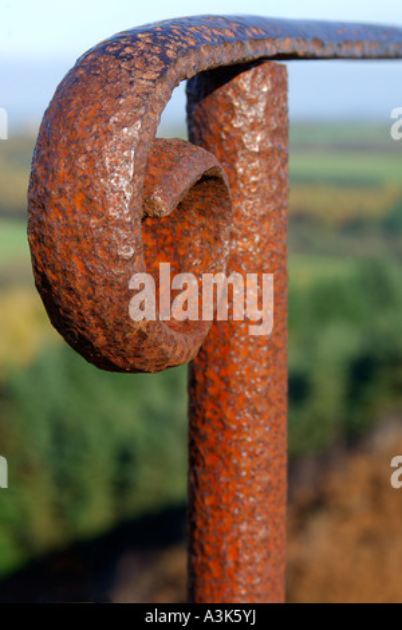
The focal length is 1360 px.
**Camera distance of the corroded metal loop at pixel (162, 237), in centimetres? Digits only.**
35.1

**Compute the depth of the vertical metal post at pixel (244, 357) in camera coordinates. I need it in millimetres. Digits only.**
391

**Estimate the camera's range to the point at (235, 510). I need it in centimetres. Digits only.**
39.5

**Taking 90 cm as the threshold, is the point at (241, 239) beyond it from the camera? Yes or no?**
No

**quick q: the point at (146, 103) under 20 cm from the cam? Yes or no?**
No

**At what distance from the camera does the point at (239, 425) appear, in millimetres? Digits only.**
393

